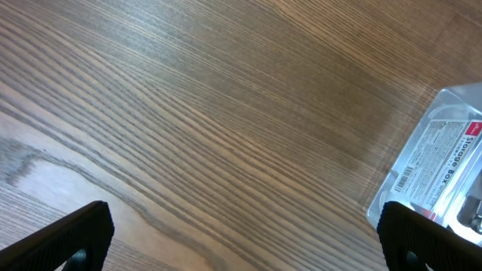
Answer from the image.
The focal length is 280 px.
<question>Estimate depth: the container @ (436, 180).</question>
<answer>224 mm</answer>
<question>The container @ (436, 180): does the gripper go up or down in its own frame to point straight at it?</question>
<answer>down</answer>
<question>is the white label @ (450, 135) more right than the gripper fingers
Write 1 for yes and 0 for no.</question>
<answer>1</answer>
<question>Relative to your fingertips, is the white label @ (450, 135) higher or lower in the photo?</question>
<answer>higher</answer>
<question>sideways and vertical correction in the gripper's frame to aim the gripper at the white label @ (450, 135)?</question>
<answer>171 mm to the right, 48 mm down</answer>
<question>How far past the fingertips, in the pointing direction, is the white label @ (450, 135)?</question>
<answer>135 mm</answer>
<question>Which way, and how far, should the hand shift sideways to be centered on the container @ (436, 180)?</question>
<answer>151 mm to the right</answer>
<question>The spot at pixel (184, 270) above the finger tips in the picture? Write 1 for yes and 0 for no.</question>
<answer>0</answer>
